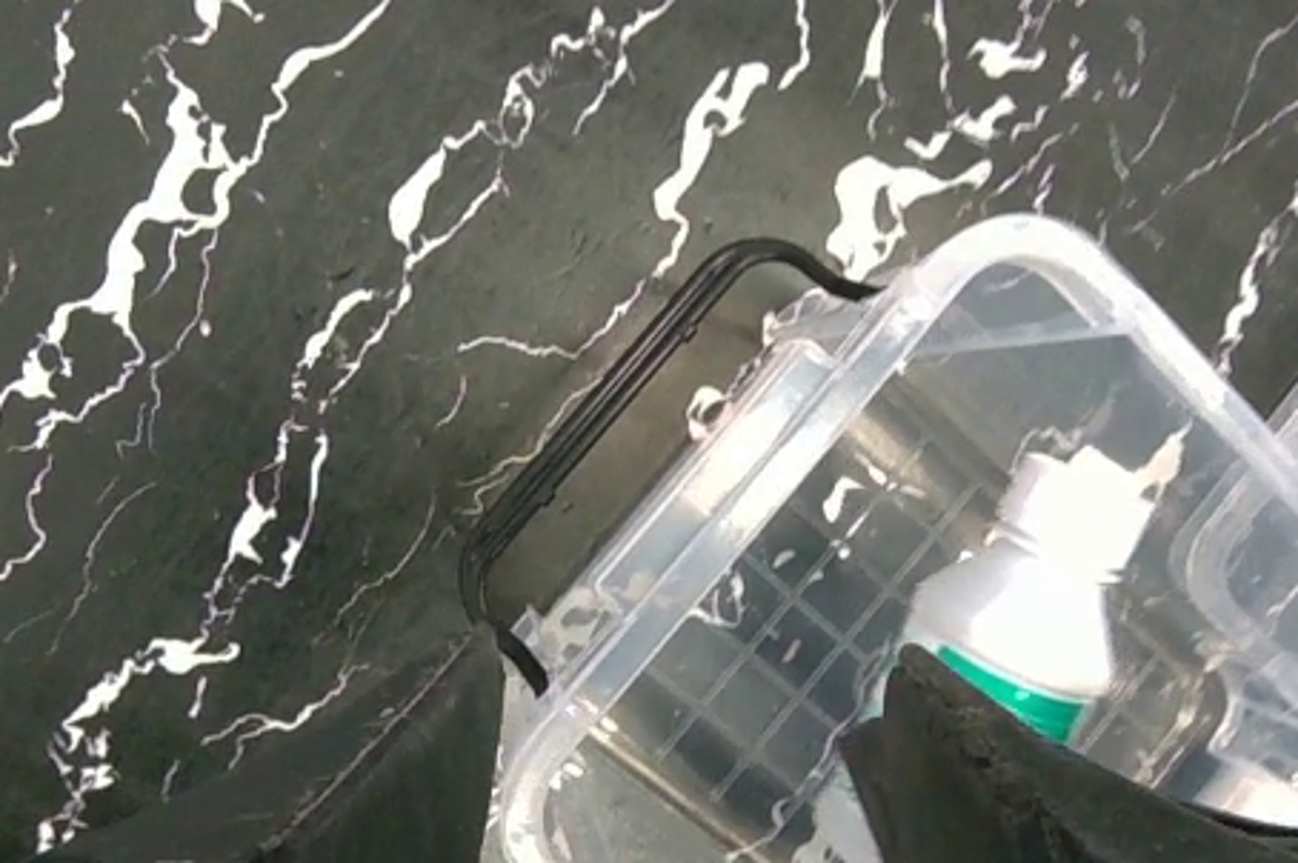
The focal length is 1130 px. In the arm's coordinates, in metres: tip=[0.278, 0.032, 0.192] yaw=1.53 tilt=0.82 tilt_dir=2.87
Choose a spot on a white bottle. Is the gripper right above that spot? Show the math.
White bottle: pixel (1016, 618)
Spot straight below the gripper: (619, 607)
Gap right in the picture ≈ 0.084 m
Gap up in the picture ≈ -0.007 m
Picture right, in the arm's axes = (cos(yaw), sin(yaw)) = (cos(1.53), sin(1.53)) = (0.041, 0.999)
Picture up, in the arm's axes = (-sin(yaw), cos(yaw)) = (-0.999, 0.041)
Move = gap right * picture right + gap up * picture up = 0.084 * (0.041, 0.999) + (-0.007) * (-0.999, 0.041) = (0.010, 0.084) m
Goal = tip + move = (0.278, 0.032) + (0.010, 0.084) = (0.288, 0.116) m
Length of the move = sqrt(0.010^2 + 0.084^2) = 0.085 m
Lined up (within 0.02 m)? 0.085 >= 0.02, so no
